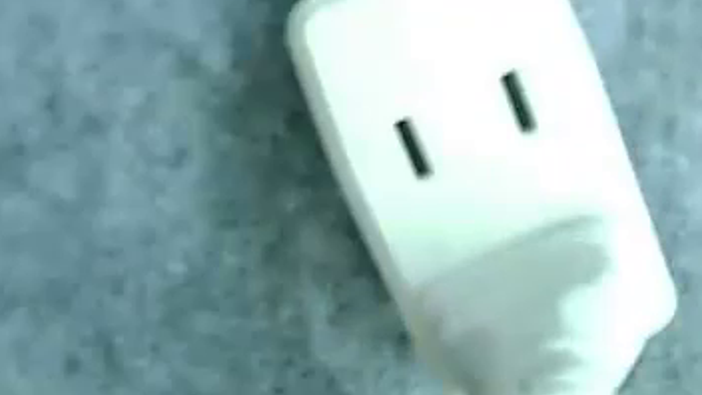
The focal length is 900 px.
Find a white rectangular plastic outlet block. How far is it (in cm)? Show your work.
Location: (453, 88)
Edges: (353, 209), (610, 106)
Size in pixels = sqrt((610 - 353)^2 + (209 - 106)^2) = 277 px
Real size: about 3.3 cm
Depth = focal length * real size / size in pixels = 900 * 3.3 / 277 = 10.7 cm
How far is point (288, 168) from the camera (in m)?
0.114
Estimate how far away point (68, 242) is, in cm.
11.2
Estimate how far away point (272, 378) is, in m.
0.122
